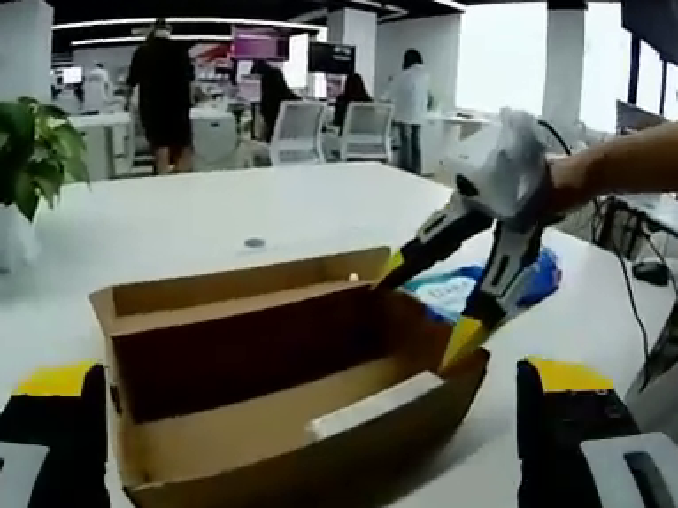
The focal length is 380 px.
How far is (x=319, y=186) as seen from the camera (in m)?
1.069

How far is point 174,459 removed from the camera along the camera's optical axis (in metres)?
0.264

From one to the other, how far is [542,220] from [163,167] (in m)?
2.942

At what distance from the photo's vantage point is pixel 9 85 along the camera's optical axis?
3.183 m

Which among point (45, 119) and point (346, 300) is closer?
point (346, 300)

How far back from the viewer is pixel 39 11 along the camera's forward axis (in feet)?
10.144

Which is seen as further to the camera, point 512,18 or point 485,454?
point 512,18

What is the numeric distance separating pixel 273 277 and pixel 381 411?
28.2cm

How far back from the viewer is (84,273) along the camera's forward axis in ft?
1.682

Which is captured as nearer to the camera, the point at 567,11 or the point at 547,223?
the point at 547,223

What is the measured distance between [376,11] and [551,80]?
3.661 metres

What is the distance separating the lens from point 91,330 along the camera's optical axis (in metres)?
0.397

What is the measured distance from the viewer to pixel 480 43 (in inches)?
194.82

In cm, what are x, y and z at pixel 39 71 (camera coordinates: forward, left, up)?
(351.4, 419.1, 240.3)

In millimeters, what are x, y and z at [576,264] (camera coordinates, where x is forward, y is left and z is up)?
(662, -489, -38)

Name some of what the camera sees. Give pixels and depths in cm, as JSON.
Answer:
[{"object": "open brown cardboard shoe box", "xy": [264, 392], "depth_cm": 35.6}]

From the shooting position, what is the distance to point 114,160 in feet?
9.535

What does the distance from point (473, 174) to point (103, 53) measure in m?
7.081
